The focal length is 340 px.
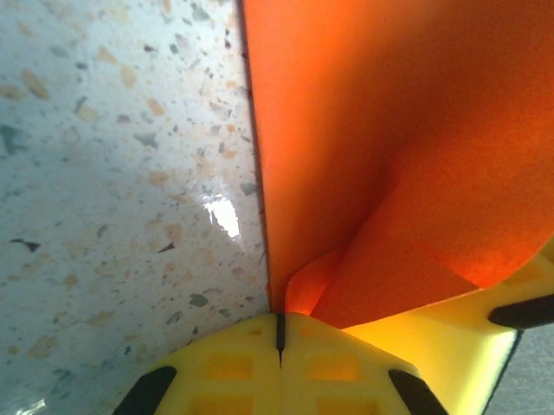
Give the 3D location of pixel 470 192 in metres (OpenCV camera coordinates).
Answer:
(0.044, -0.003, 0.076)

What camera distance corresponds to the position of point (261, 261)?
81mm

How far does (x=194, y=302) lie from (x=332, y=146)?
0.153 feet

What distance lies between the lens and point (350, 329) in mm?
83

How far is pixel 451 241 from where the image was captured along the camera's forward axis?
0.08 meters

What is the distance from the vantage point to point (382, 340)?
0.08 m

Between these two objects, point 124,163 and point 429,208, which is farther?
point 429,208

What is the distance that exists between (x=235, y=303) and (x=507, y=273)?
0.195 feet

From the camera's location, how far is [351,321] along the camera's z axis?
0.08 metres

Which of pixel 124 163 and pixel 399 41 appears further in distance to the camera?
pixel 399 41

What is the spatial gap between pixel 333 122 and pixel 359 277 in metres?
0.04

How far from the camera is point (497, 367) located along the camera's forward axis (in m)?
0.07

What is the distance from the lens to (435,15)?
0.234 ft

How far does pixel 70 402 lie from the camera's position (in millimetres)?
62

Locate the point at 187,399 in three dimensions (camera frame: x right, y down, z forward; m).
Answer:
(-0.015, 0.032, 0.055)

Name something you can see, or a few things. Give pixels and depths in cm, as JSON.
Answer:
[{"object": "paper", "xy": [381, 156], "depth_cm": 8.7}]

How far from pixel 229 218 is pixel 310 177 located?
2.2cm
